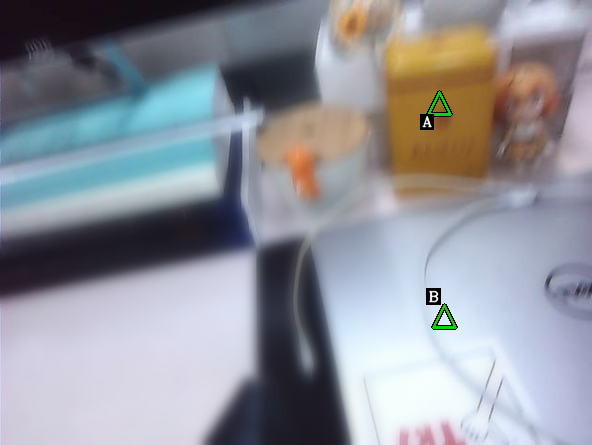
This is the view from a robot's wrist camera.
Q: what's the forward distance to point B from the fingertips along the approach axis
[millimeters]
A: 142 mm ahead.
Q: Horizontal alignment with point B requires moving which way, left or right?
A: Point B? right.
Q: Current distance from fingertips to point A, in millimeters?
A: approx 307 mm
